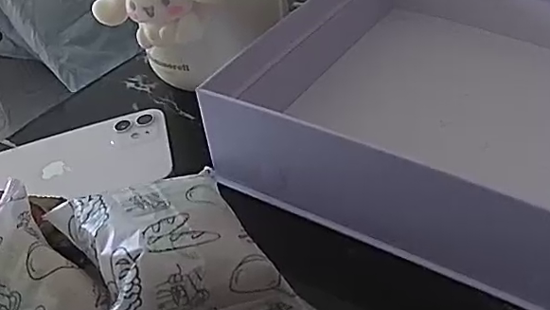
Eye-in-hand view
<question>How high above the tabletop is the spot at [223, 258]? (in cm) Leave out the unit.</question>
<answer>4.5</answer>
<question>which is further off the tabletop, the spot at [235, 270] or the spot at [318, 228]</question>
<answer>spot at [235, 270]</answer>
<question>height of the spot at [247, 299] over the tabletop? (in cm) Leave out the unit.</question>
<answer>2.7</answer>
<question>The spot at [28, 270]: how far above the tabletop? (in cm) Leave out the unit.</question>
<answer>4.7</answer>
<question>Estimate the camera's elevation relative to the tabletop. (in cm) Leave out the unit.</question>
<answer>21.4</answer>
